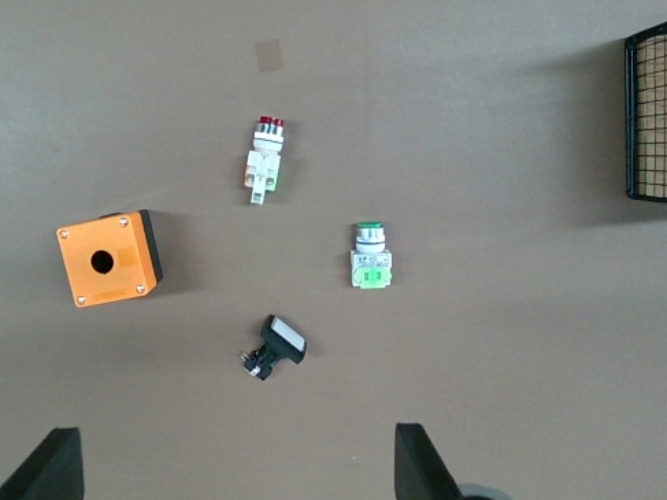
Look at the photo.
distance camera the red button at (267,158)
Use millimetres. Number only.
505

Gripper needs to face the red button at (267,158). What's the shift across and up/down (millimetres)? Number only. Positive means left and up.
[-2, 107]

